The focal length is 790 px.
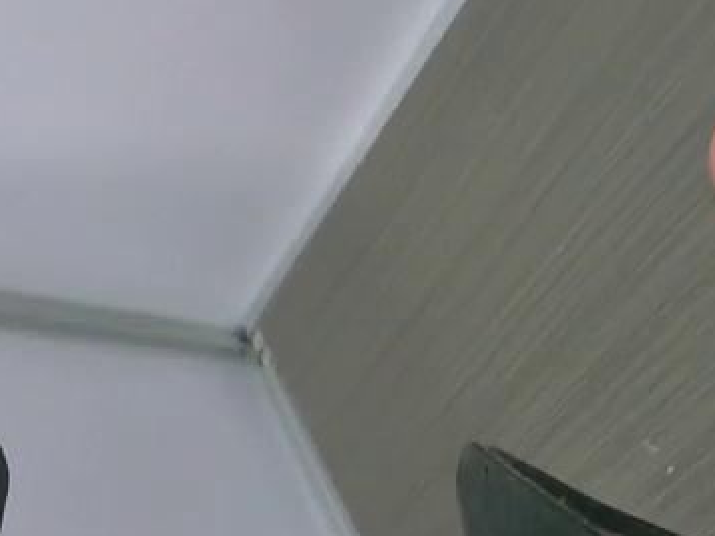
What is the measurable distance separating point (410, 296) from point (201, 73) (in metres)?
0.251

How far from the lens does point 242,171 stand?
0.737 meters

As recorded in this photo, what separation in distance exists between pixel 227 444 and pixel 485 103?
38.5cm

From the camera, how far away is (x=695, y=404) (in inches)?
18.60

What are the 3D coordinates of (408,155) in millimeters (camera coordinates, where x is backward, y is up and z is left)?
(-694, 94, -41)

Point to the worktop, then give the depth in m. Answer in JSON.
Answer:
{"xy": [569, 272], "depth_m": 0.553}

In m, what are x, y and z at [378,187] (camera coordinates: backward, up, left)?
(-0.715, 0.069, -0.016)

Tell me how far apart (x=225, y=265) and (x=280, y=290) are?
61 millimetres

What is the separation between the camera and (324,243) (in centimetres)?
75.7

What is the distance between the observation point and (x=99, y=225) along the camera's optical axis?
0.707m

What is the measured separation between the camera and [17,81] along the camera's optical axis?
591 mm

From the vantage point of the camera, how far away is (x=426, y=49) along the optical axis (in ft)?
2.304

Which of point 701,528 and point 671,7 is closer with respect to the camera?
point 701,528

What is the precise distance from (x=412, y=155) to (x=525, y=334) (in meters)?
0.198

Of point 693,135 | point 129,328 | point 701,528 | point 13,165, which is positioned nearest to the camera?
point 701,528

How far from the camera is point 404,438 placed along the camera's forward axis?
635 millimetres

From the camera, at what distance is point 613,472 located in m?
0.499

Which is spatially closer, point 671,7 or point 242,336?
point 671,7
